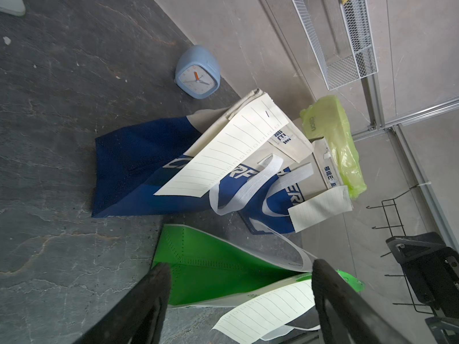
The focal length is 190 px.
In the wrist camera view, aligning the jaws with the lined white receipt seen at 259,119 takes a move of 1.8cm to the right and 4.0cm up.
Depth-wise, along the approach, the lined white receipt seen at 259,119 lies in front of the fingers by 12.4cm.
